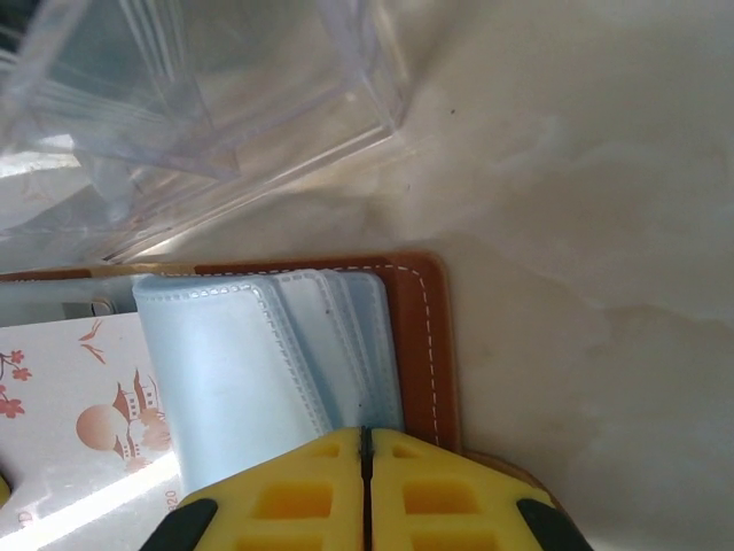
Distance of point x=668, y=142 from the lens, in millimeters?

approximately 64 millimeters

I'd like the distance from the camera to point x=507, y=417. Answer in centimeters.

approximately 8.5 centimeters

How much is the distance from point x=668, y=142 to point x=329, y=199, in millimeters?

approximately 57 millimeters

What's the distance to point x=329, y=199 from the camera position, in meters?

approximately 0.091 meters

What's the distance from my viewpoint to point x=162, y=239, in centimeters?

approximately 11.5 centimeters

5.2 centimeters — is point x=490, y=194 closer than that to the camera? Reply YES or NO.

NO

